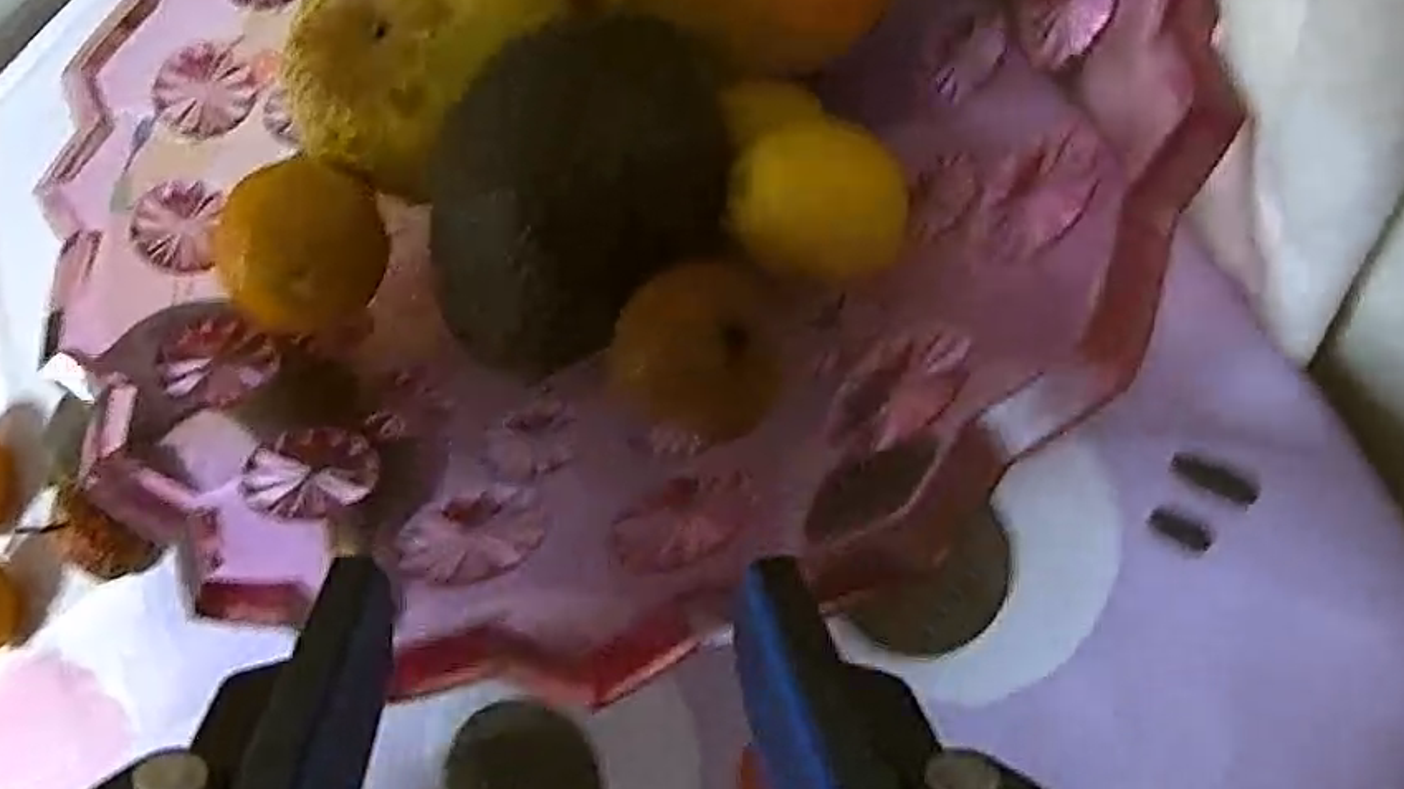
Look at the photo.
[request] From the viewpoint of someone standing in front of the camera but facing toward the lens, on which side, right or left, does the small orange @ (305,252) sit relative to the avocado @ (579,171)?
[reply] right
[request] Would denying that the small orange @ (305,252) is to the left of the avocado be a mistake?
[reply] yes
